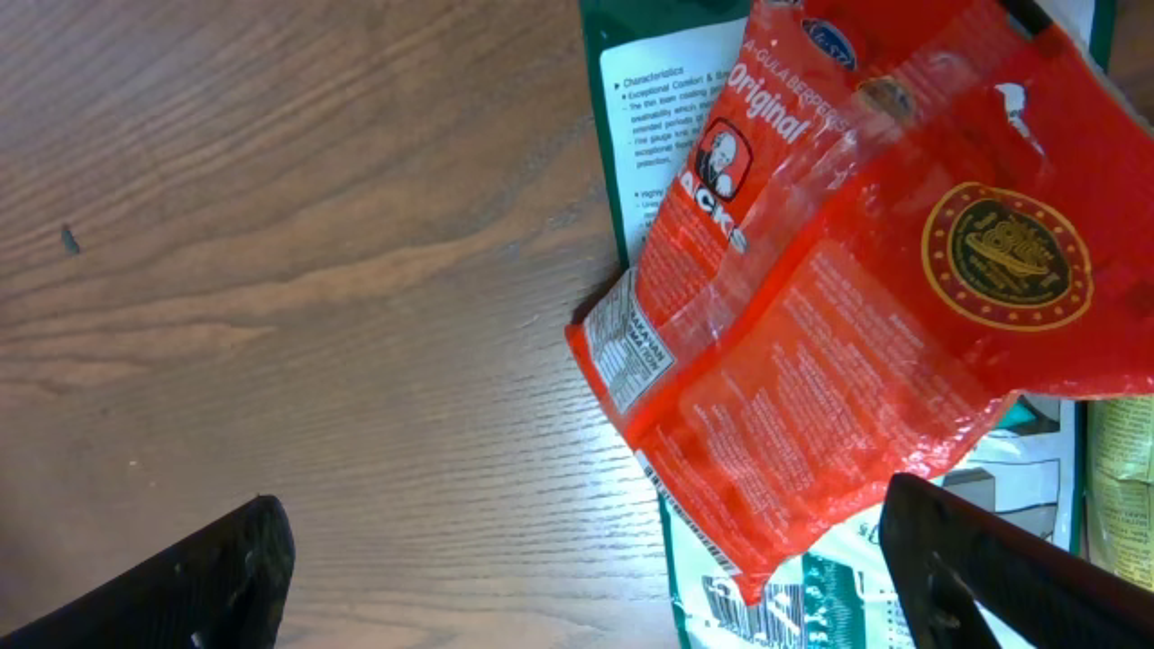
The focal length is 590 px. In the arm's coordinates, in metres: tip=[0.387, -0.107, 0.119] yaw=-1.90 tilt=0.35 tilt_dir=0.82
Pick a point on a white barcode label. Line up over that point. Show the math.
White barcode label: at (631, 354)
Going straight down, the gripper lands at: (653, 381)
Error right in the picture ≈ -0.008 m
Error up in the picture ≈ 0.005 m
Picture right, in the arm's axes = (cos(yaw), sin(yaw)) = (cos(-1.90), sin(-1.90)) = (-0.323, -0.946)
Picture up, in the arm's axes = (-sin(yaw), cos(yaw)) = (0.946, -0.323)
Move = error right · picture right + error up · picture up = -0.008 · (-0.323, -0.946) + 0.005 · (0.946, -0.323) = (0.007, 0.006) m
Goal = tip + move = (0.387, -0.107) + (0.007, 0.006) = (0.394, -0.101) m
Distance to move = √(0.007² + 0.006²) = 0.009 m
Lined up before moving (within 0.02 m)? 0.009 < 0.02, so yes
